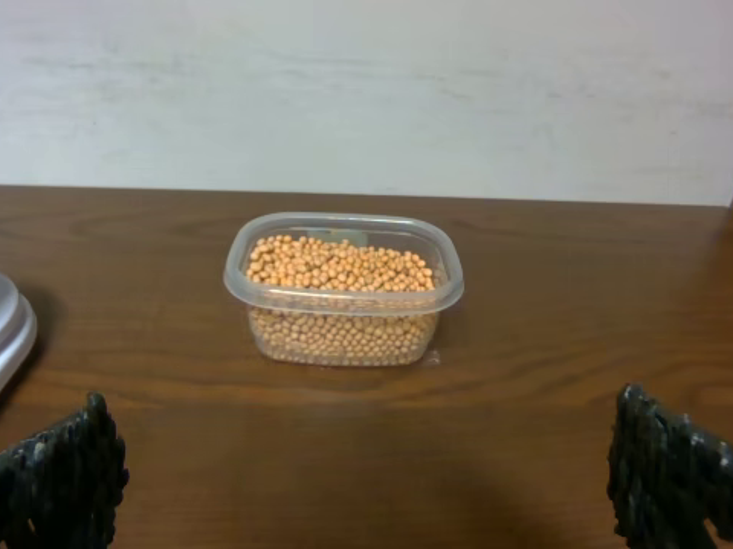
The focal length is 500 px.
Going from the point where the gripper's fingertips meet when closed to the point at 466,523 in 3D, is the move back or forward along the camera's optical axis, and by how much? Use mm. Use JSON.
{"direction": "forward", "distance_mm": 163}

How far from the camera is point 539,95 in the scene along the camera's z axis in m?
0.582

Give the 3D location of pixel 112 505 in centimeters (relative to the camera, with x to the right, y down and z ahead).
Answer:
(-4.8, 4.4, 9.2)

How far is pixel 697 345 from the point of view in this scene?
408 millimetres

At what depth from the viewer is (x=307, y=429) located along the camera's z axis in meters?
0.304

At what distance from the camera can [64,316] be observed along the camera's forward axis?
0.387 metres

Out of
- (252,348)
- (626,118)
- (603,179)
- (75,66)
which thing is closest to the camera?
(252,348)

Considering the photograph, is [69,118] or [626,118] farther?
[626,118]

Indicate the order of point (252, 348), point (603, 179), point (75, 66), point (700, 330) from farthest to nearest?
point (603, 179) > point (75, 66) > point (700, 330) > point (252, 348)

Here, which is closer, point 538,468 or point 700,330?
point 538,468

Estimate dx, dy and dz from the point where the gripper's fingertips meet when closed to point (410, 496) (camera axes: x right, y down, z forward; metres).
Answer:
(0.026, 0.086, 0.174)

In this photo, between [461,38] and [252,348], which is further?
[461,38]

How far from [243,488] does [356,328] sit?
11.6 cm

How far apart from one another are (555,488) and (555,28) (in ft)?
1.592

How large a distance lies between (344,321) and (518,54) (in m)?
0.409

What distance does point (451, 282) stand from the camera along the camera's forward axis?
0.321 metres

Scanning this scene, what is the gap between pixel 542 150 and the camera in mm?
619

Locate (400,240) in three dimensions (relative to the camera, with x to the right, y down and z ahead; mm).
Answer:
(27, -27, 395)

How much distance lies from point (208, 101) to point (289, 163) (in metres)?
0.114

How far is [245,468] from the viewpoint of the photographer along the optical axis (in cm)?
27.9

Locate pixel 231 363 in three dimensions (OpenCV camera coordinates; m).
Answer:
(-0.096, 0.063, 0.349)

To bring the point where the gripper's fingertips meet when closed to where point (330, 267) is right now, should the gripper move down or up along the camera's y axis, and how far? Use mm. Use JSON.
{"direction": "up", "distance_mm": 39}

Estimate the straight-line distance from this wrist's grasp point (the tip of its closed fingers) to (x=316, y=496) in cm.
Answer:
19.3

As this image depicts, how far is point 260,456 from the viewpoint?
0.939ft

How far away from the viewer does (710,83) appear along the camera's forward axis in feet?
1.955

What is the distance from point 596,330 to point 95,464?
0.405m

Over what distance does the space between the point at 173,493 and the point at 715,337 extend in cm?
43.3
